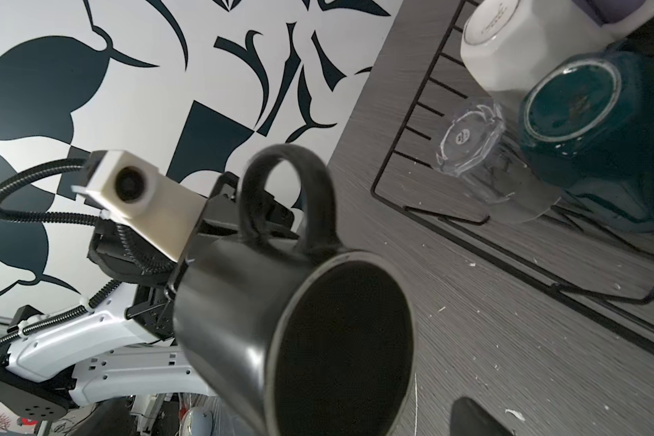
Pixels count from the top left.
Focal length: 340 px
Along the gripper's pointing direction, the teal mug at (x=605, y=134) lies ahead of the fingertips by 0.113 m.
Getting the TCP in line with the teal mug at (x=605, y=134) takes 0.158 m to the right and 0.047 m up.
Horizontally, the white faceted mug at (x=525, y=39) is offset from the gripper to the right.
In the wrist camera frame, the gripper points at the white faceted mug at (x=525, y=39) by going up.
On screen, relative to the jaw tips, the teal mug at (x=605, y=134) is higher.
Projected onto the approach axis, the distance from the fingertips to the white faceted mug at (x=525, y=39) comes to 0.208 m.
